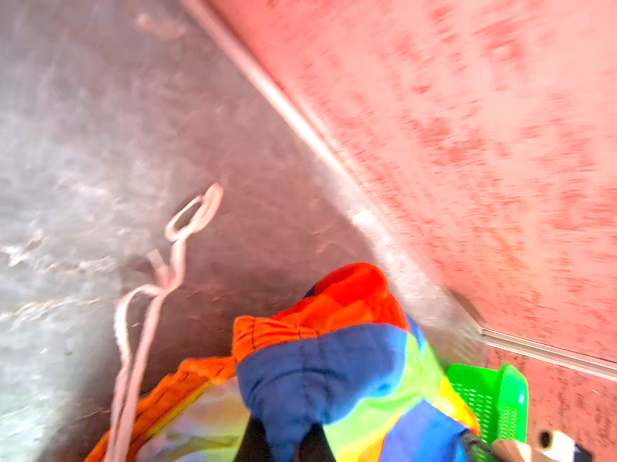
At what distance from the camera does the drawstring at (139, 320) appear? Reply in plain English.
About 7.0 in from the camera.
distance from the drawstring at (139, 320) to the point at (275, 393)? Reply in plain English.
Somewhere around 6.0 in.
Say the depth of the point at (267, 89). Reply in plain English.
9.9 in, roughly.
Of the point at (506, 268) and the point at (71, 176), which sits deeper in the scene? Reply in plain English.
The point at (506, 268) is the more distant one.
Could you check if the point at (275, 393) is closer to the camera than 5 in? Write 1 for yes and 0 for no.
1
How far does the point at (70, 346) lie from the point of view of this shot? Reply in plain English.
About 5.9 in from the camera.
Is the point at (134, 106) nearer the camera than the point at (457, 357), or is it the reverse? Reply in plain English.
The point at (134, 106), I think.
